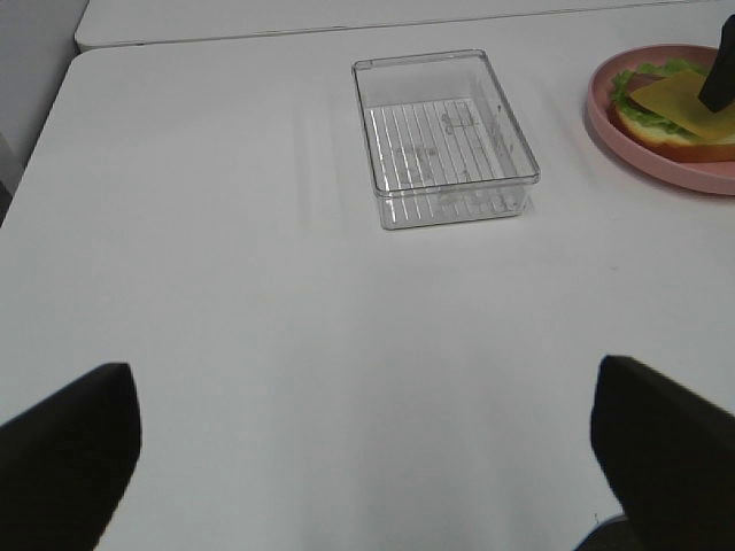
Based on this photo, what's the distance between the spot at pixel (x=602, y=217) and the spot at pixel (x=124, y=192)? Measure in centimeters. 42 cm
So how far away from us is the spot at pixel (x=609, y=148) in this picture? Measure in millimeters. 539 mm
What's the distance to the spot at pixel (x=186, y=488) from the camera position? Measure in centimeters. 35 cm
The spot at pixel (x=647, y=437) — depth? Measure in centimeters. 10 cm
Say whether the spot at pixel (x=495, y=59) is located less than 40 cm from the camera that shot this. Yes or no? No
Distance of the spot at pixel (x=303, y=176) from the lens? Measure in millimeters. 527 mm
